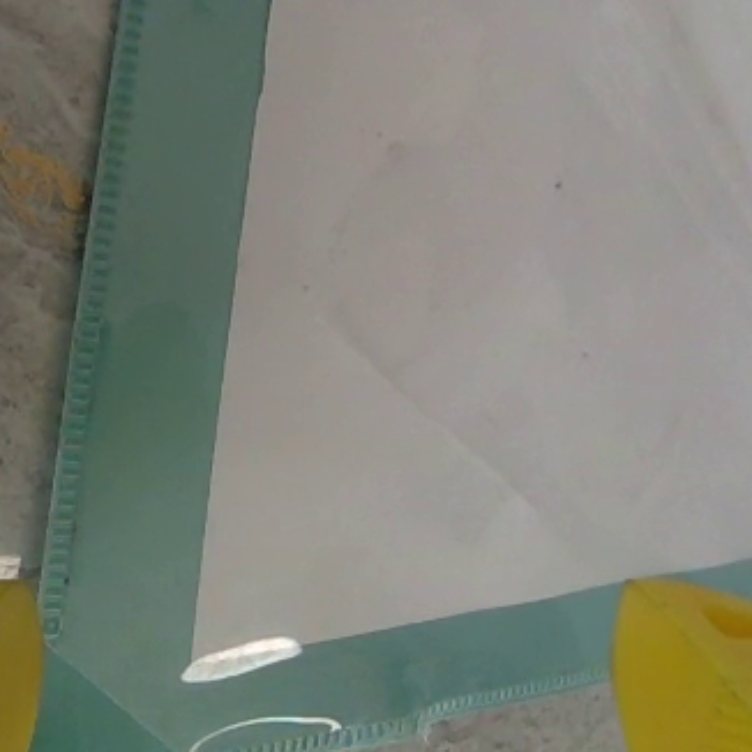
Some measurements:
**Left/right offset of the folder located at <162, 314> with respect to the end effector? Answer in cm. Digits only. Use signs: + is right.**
-2.2

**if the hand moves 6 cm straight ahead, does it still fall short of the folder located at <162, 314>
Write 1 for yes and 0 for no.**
0

